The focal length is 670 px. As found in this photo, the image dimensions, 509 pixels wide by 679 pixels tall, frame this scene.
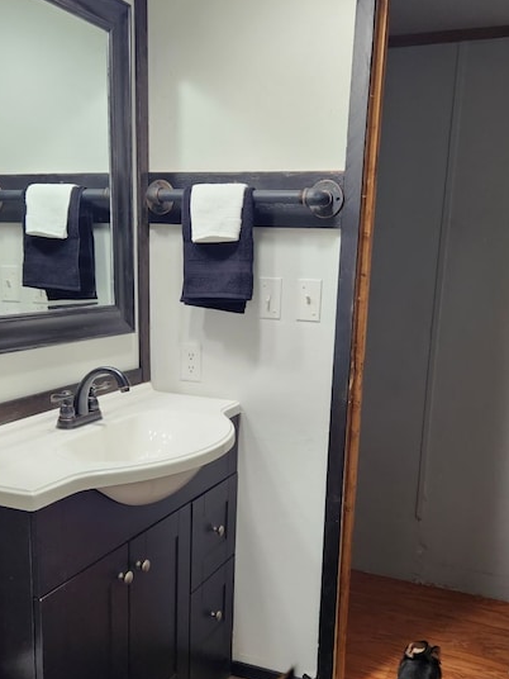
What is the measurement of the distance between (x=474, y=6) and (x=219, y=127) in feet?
3.45

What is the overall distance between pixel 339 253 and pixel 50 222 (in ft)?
2.67

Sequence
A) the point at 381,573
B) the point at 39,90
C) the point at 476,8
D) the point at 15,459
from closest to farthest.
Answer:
the point at 15,459 → the point at 39,90 → the point at 476,8 → the point at 381,573

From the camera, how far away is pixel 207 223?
79.8 inches

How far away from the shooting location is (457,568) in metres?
2.87

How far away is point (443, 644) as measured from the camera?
246 centimetres

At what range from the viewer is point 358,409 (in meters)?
2.05

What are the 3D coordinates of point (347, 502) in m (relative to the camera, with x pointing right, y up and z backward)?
(0.29, -0.51, -2.07)

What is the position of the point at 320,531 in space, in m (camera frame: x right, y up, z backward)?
(0.21, -0.61, -2.10)

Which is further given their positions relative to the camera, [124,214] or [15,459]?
[124,214]

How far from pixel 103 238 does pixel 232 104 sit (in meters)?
0.55

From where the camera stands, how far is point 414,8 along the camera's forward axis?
2490 mm

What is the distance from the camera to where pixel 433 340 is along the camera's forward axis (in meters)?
2.85

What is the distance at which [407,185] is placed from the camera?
2845 millimetres

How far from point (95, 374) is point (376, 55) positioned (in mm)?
1163

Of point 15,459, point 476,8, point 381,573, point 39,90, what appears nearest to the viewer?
point 15,459

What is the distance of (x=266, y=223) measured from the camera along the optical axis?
2.07 metres

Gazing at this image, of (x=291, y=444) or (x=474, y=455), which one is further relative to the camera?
(x=474, y=455)

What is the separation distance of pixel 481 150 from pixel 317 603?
183cm

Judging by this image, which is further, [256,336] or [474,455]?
[474,455]

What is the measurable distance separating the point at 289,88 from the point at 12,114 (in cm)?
78

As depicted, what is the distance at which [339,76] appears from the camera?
197 cm

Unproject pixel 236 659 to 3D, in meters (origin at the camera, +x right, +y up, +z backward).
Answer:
(-0.06, -1.12, -2.25)
